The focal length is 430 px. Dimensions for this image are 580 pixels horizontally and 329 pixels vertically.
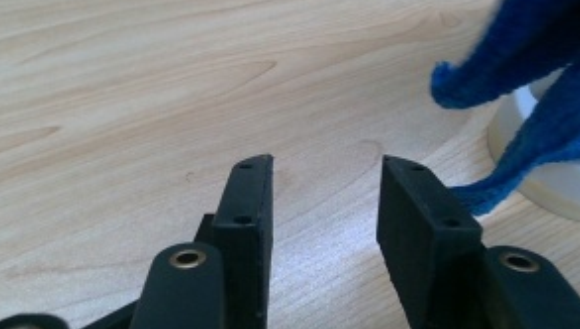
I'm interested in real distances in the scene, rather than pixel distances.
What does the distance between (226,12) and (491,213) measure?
16.0 cm

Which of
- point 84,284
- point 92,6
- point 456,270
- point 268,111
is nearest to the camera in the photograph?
point 456,270

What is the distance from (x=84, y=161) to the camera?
16.2 centimetres

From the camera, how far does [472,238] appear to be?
73mm

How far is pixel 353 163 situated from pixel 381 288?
2.02 inches

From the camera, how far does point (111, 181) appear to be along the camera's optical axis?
6.21 inches

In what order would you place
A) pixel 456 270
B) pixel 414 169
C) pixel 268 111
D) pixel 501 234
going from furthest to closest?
pixel 268 111 → pixel 501 234 → pixel 414 169 → pixel 456 270

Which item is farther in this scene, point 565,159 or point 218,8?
point 218,8

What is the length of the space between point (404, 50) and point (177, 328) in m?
0.195

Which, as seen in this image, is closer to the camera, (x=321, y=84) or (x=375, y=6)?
(x=321, y=84)

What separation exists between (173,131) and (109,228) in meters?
0.047

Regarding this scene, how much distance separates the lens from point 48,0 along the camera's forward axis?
0.730 ft

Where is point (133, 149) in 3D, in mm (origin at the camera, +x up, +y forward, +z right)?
(6, 167, -61)

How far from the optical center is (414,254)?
82 mm

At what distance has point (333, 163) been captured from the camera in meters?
0.170

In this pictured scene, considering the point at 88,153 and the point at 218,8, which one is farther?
the point at 218,8

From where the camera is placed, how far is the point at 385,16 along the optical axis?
0.770ft

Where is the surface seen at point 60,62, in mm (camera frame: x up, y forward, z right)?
(47, 195, -105)

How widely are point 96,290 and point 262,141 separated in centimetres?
8.1

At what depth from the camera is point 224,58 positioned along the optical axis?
0.670 feet

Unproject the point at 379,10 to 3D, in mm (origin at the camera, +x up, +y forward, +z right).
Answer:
(85, 238, 49)

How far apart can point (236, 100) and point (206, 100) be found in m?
0.013

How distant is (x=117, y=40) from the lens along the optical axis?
8.14 inches
